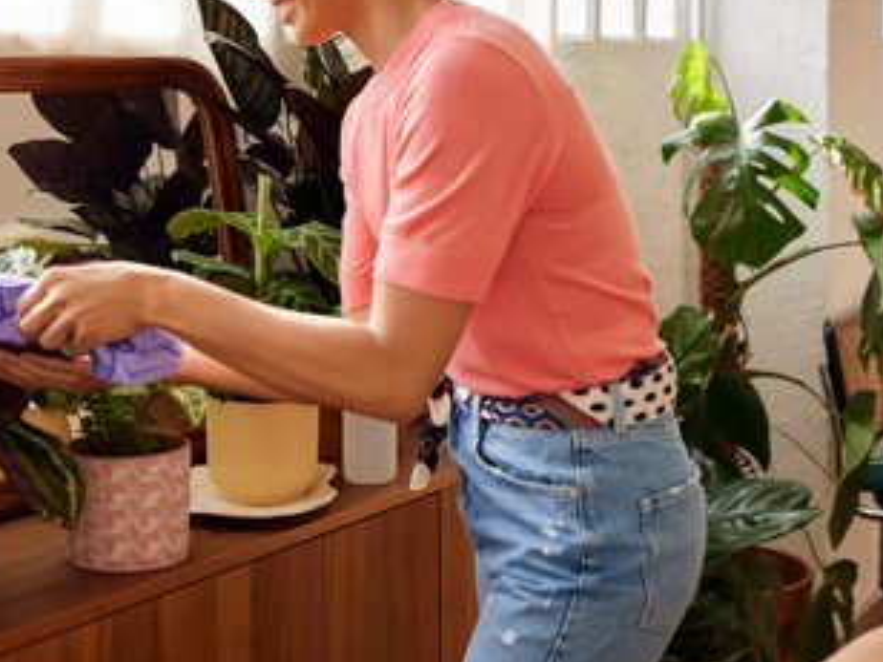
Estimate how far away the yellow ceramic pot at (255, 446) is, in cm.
216.0
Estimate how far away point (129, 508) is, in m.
1.913
